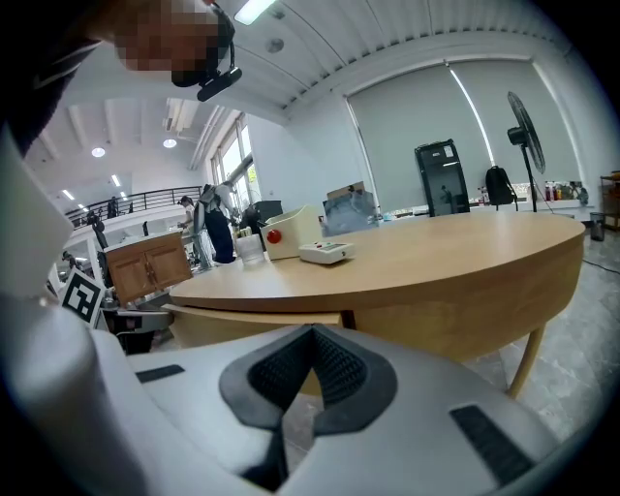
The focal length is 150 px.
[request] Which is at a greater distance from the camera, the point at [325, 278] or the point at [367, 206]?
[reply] the point at [367, 206]
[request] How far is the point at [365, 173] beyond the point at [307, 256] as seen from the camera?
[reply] 5ft
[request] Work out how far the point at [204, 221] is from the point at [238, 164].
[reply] 12ft
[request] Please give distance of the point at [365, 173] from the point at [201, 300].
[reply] 7ft
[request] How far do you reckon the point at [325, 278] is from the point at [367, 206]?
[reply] 5ft
